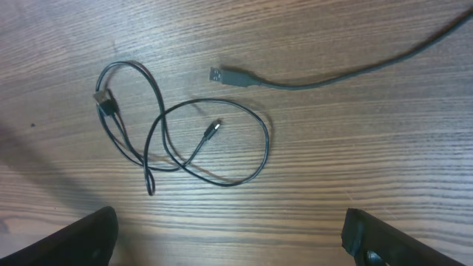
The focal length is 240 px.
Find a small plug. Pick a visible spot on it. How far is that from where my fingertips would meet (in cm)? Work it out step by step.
Where the fingertips would meet: at (233, 220), depth ~ 9.5 cm
Small plug: at (212, 128), depth ~ 25.7 cm
Forward = object depth - fingertip depth = 25.7 - 9.5 = 16.2 cm
Right of the fingertips ~ -2.3 cm
Down from the fingertips ~ -3.8 cm
Straight-line distance = sqrt(forward**2 + right**2 + down**2) = sqrt(16.2**2 + (-2.3)**2 + (-3.8)**2) = 16.8 cm
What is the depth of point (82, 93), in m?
0.284
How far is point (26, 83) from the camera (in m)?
0.299
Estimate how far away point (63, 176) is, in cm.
35.6
